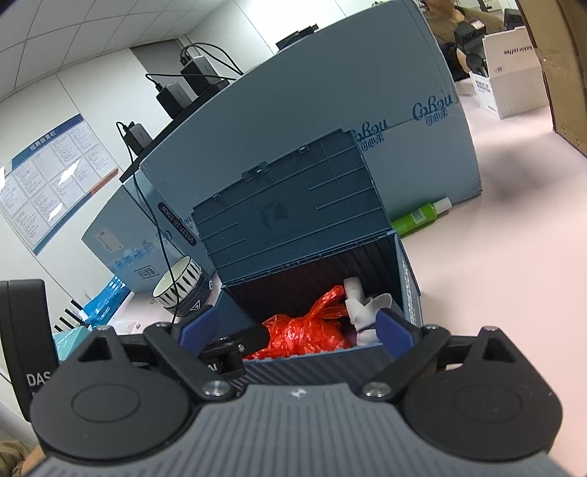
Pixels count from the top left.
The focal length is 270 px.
Would the red bag at pixel (x=304, y=330) be more than 100 millimeters from the camera in this shot? Yep.
How far from the camera would you say the green bottle at pixel (x=418, y=216) is (millimeters)? Leave out the unit. 339
Give me the range from the camera to the spot at pixel (x=354, y=229). In millimeters, please. Leave out the unit. 245
What's the camera depth reading for the scraps at pixel (x=359, y=304) (millimeters)? Leave out the unit. 250
Next: depth of the spot at pixel (x=522, y=269) minus depth of the spot at pixel (x=131, y=349). In millimeters, please. Leave out the unit. 135
Range to the spot at pixel (x=67, y=299) (millimeters)? Leave out the unit. 1546
How much distance separates the camera from the spot at pixel (x=356, y=157) (millimeters)? Leave out the unit. 226
